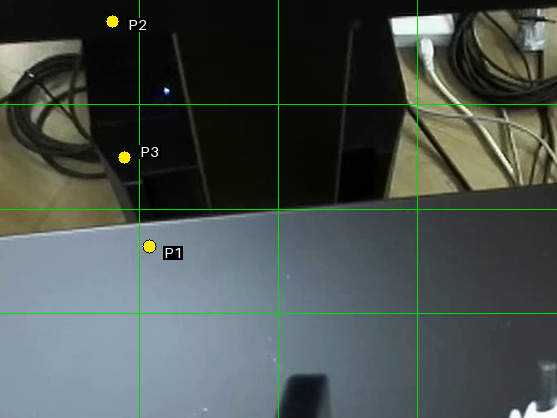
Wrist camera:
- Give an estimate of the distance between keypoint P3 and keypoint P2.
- 36.8 centimetres
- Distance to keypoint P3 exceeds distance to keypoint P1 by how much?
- 35.7 centimetres
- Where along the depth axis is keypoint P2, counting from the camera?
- 30.7 centimetres
